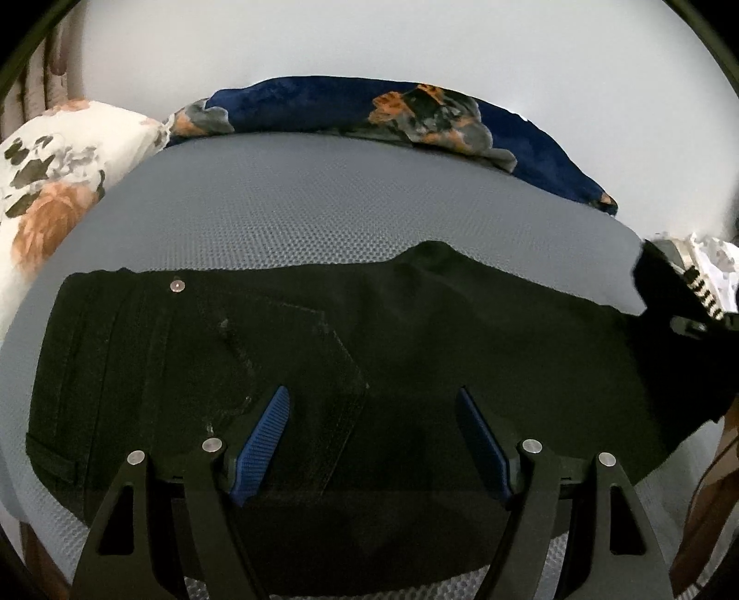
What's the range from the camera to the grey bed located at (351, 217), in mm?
Somewhere near 278 mm.
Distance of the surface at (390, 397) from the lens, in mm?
149 mm, roughly.
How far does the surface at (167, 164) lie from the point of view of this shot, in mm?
The camera is 326 mm from the surface at (167, 164).
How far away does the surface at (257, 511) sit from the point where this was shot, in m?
It's roughly 0.096 m from the lens.
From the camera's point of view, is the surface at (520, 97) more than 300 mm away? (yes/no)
yes
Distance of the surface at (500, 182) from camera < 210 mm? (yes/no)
no
